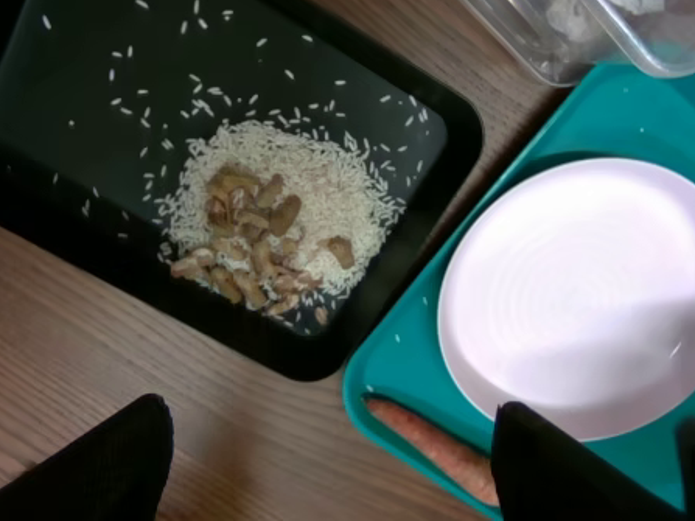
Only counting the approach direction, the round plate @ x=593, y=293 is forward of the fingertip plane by 204 mm.
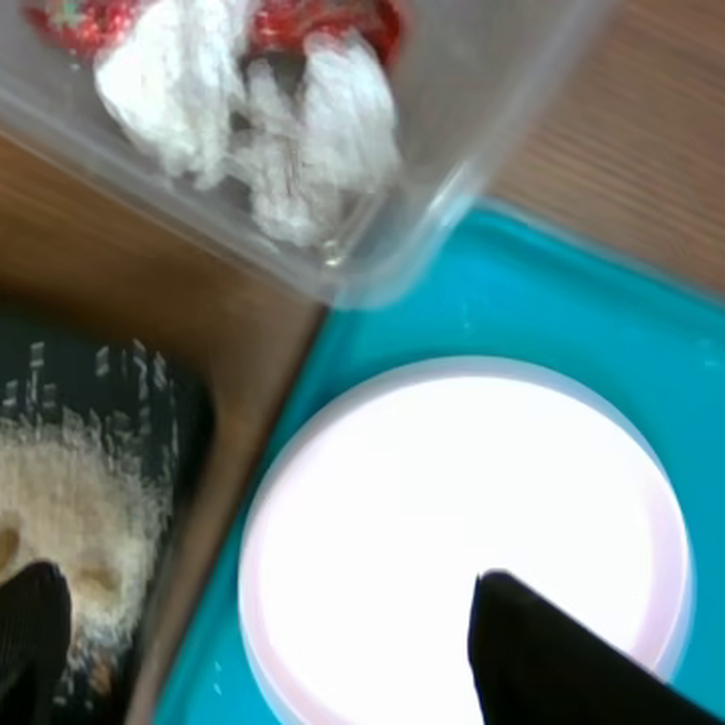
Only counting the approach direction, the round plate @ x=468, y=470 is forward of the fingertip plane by 158 mm.
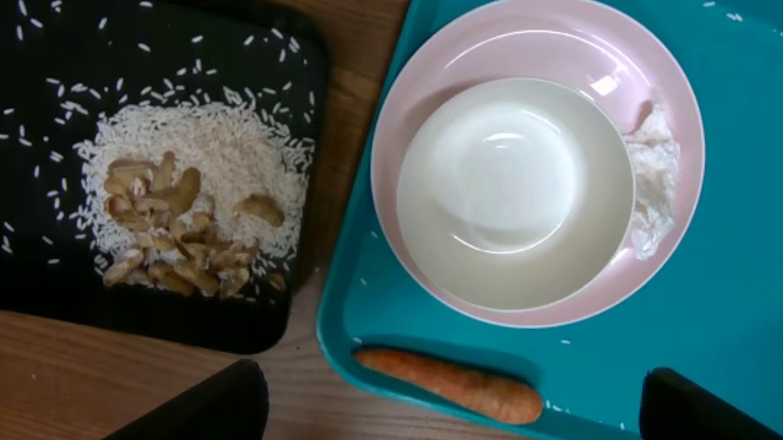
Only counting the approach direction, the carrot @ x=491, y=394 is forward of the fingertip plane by 144 mm.
